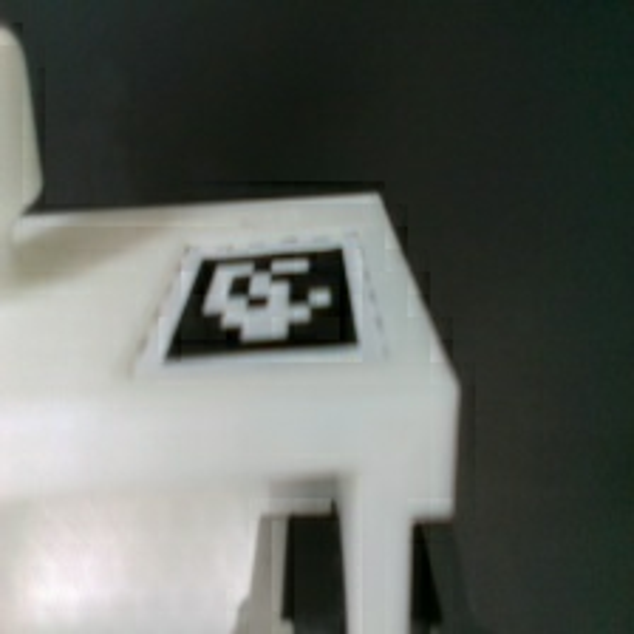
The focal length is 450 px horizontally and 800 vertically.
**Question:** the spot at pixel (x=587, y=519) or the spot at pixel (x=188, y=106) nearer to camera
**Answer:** the spot at pixel (x=188, y=106)

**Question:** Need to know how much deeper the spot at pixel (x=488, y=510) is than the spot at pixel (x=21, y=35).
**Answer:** 3.3 centimeters

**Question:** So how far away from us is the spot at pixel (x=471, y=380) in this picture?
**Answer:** 14.5 centimeters

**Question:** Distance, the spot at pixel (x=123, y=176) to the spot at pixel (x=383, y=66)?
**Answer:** 7.7 centimeters

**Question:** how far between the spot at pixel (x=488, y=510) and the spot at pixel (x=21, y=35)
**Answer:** 16.6 centimeters

